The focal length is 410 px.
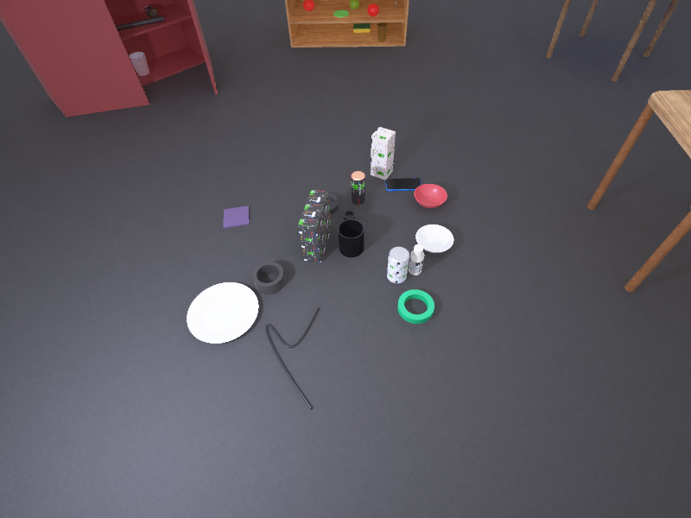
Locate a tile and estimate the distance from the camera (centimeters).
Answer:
(236,217), 158.5 centimeters

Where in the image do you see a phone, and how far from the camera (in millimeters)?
(402, 184), 1672 millimeters

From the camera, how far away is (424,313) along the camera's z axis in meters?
1.27

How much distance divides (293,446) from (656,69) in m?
2.63

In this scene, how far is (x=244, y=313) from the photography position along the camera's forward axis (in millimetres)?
1310

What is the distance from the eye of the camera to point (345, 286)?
137.1 cm

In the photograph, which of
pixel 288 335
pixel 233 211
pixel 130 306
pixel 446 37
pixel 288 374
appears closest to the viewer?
pixel 288 374

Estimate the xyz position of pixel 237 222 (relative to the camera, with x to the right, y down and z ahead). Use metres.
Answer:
(-0.414, -0.141, 1.567)

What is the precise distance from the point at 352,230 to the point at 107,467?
0.99m

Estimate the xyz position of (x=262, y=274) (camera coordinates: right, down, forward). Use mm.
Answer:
(-286, 55, 1399)

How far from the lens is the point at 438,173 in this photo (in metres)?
1.72

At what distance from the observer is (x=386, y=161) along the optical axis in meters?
1.63

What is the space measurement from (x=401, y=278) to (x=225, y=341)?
591 millimetres

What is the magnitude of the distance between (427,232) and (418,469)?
79.2 centimetres

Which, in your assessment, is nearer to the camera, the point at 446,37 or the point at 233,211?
the point at 233,211

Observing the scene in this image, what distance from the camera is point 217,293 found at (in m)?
1.36

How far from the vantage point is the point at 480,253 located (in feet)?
4.73

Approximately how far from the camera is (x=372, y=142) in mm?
1596
